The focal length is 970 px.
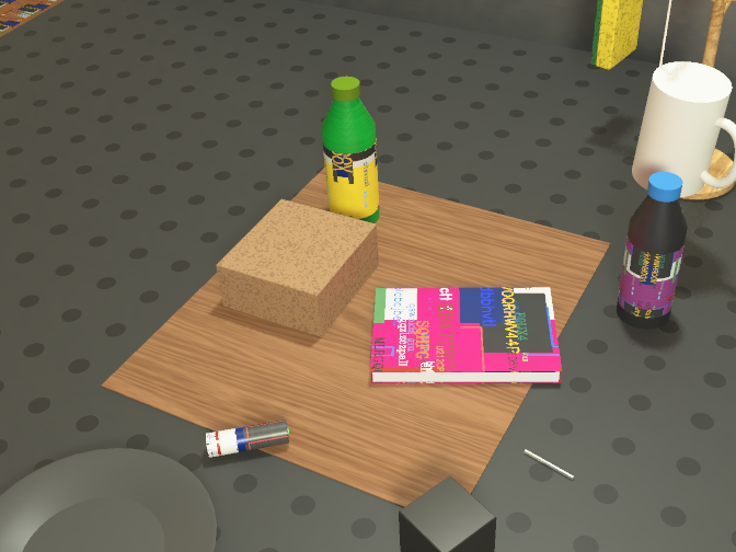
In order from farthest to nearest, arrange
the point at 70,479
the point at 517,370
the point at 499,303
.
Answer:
the point at 499,303, the point at 517,370, the point at 70,479

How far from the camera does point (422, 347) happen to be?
92.2 centimetres

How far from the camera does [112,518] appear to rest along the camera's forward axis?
80.3 centimetres

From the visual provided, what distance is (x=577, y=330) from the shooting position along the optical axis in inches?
37.61

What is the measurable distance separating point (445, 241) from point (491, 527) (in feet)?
1.368

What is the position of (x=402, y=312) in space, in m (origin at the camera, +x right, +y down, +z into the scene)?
(0.034, 0.037, 0.962)

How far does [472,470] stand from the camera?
32.47 inches

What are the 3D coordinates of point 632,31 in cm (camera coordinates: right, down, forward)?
(31.8, -29.5, 115.4)

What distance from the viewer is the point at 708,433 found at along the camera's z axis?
84.4 centimetres

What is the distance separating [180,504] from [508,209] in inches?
20.51

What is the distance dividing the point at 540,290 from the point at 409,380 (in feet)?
0.573

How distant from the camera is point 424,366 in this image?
90.2 centimetres

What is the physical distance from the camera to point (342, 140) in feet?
3.367

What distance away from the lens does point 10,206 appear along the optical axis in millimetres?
1172

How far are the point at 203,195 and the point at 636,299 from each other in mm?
531

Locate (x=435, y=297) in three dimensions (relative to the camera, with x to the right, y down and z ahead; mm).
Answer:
(68, 22, 978)

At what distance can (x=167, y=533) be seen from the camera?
0.787 meters

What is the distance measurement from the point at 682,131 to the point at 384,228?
1.137 feet

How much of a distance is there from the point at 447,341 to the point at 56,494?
14.68 inches

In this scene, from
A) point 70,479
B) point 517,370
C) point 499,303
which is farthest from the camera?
point 499,303

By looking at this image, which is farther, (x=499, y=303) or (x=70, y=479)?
(x=499, y=303)

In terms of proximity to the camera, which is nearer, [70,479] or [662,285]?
[70,479]
